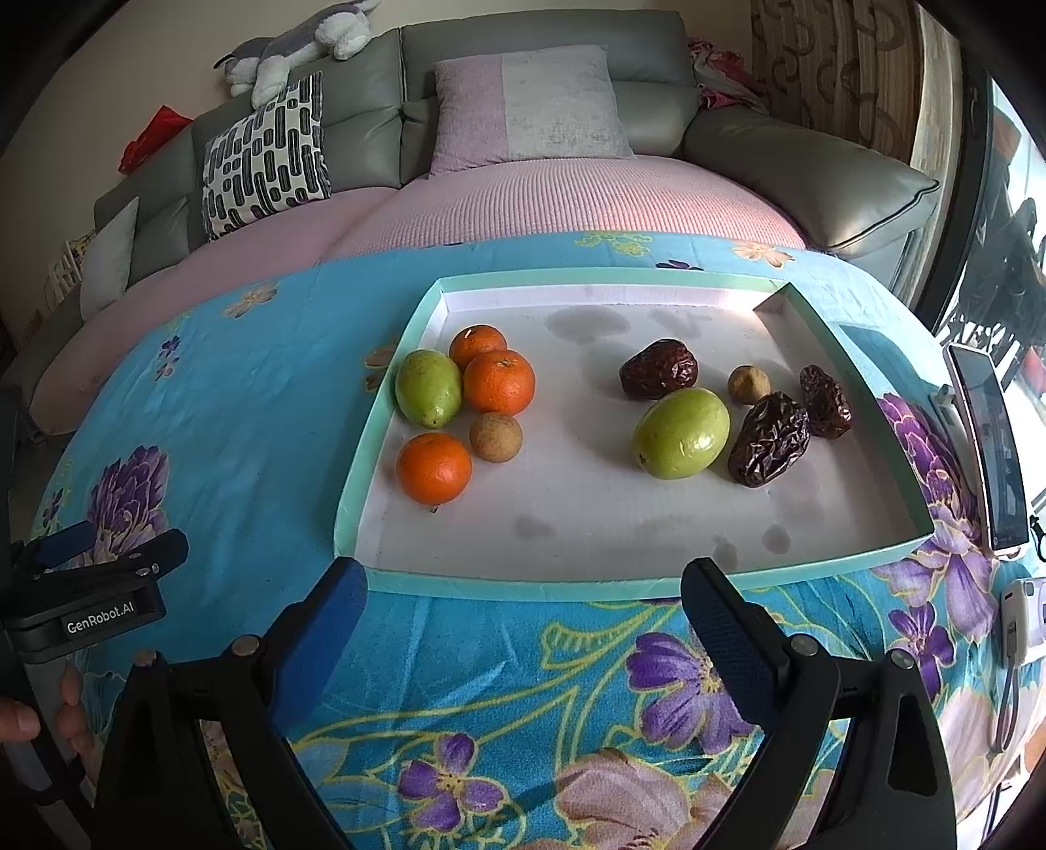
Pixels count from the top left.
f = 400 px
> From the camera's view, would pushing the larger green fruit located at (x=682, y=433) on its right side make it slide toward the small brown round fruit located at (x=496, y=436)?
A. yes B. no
A.
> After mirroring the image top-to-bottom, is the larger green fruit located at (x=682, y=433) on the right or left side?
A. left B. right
B.
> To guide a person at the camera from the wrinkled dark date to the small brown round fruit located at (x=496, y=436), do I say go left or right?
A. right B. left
B.
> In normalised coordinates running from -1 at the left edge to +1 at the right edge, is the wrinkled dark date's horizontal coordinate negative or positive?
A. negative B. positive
B.
